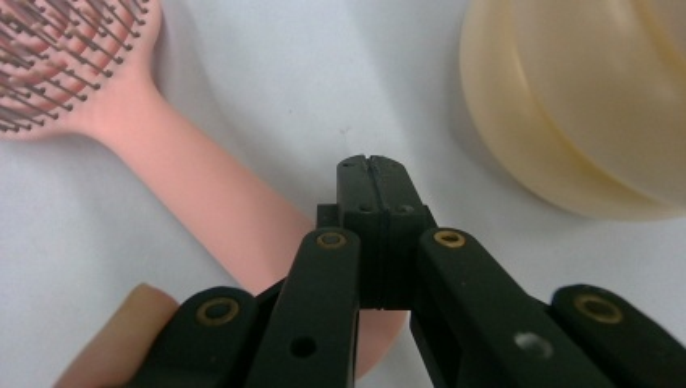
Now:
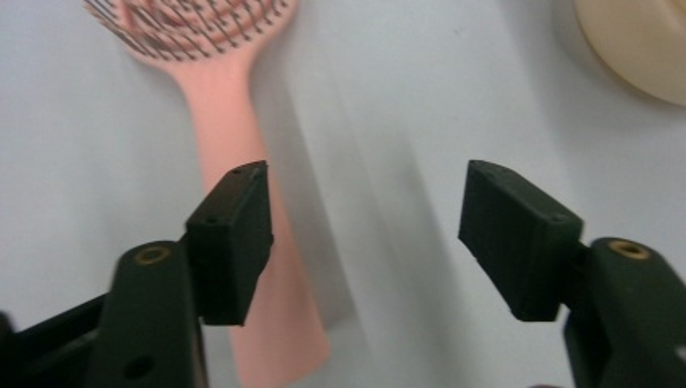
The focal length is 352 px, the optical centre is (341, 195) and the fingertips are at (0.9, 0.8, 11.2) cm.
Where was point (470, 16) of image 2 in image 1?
[357, 113]
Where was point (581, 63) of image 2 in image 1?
[479, 162]
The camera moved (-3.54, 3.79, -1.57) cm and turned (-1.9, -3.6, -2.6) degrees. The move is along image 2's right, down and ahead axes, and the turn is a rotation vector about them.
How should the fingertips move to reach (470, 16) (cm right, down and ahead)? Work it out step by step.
In image 1: (357, 113)
Lens distortion: small
Corrected for the turn = (357, 113) rotated by (1.9, 3.6, 2.6) degrees = (384, 101)
Shift in x = 384 − 470 = -86 px
Pixels from centre = 384 − 341 = 43 px
Depth = (focal length × move right − pixels from centre × move ahead) ÷ shift = (352 × (-3.54) − 43 × (-1.57)) ÷ (-86) = (-1246.08 − (-67.51)) ÷ (-86) = -1178.57 ÷ (-86) = 13.7 cm
Right of the camera = (x − centre x) × depth ÷ focal length = (470 − 341) × 13.7 ÷ 352 = 5.0 cm
Down from the camera = (y − centre y) × depth ÷ focal length = (16 − 195) × 13.7 ÷ 352 = -7.0 cm
From the fingertips = (right, down, depth) − fingertips = (5.0, -7.0, 13.7) − (0.9, 0.8, 11.2) = (4.1, -7.8, 2.5) cm
Would closing now pinch that exact spot? no
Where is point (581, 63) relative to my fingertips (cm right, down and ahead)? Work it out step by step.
In image 1: (479, 162)
Lens distortion: small
Corrected for the turn = (479, 162) rotated by (1.9, 3.6, 2.6) degrees = (507, 156)
Shift in y = 156 − 63 = 93 px
Pixels from centre = 156 − 195 = -39 px
Depth = (focal length × move down − pixels from centre × move ahead) ÷ shift = (352 × 3.79 − (-39) × (-1.57)) ÷ 93 = (1334.08 − 61.23) ÷ 93 = 1272.85 ÷ 93 = 13.7 cm
Right of the camera = (x − centre x) × depth ÷ focal length = (581 − 341) × 13.7 ÷ 352 = 9.3 cm
Down from the camera = (y − centre y) × depth ÷ focal length = (63 − 195) × 13.7 ÷ 352 = -5.1 cm
From the fingertips = (right, down, depth) − fingertips = (9.3, -5.1, 13.7) − (0.9, 0.8, 11.2) = (8.4, -5.9, 2.5) cm
Would closing now pinch that exact spot? no
